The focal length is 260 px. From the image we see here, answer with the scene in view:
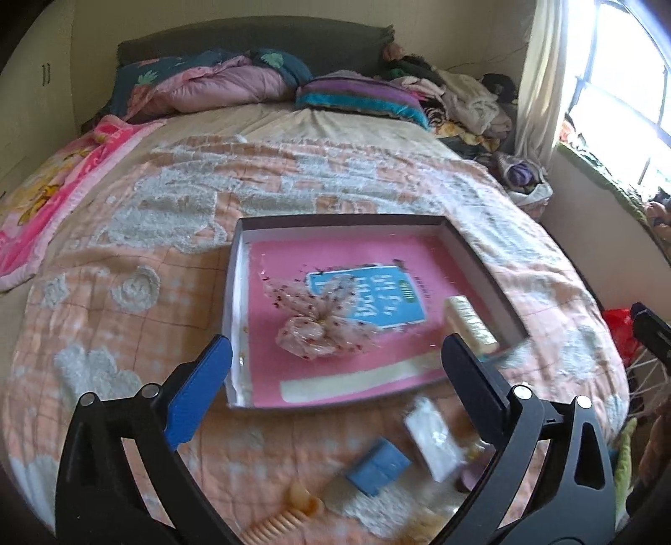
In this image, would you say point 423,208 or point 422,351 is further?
point 423,208

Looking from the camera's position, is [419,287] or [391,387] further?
[419,287]

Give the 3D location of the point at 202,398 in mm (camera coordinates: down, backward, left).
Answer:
(48, -77, 49)

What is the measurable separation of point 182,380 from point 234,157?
53.7 cm

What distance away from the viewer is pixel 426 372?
0.728ft

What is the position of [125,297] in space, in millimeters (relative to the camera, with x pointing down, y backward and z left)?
(35, -226, 244)

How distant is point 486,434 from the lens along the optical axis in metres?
0.061

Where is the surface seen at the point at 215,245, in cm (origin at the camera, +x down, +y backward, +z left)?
(-2.8, -30.8, 15.4)

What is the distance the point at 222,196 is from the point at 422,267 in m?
0.319

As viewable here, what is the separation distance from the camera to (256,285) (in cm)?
27.5

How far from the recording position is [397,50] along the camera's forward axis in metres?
1.343

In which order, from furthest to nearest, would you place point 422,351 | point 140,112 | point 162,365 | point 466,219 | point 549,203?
point 549,203 → point 140,112 → point 466,219 → point 422,351 → point 162,365

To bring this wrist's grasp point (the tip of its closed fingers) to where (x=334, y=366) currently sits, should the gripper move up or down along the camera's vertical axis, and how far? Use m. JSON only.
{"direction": "down", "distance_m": 0.054}

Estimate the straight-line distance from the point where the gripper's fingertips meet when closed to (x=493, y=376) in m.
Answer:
0.081

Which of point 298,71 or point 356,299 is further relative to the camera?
point 298,71

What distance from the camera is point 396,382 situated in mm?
212

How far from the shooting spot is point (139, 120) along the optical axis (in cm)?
77.1

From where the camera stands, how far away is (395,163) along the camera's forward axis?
1.949 feet

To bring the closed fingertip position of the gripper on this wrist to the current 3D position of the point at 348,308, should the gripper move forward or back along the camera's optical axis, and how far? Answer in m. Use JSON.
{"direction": "forward", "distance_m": 0.107}

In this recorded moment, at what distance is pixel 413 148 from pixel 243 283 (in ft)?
2.276

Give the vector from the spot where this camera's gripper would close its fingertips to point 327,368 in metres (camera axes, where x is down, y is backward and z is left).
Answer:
(0.056, -0.087, 0.006)

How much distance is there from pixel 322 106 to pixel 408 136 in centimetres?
39.9

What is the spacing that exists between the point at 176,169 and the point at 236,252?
1.130 ft

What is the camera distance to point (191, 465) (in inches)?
5.22

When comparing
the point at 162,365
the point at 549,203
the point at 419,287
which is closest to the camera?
the point at 162,365

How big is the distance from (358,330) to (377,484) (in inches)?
5.20

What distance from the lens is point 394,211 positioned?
16.73 inches
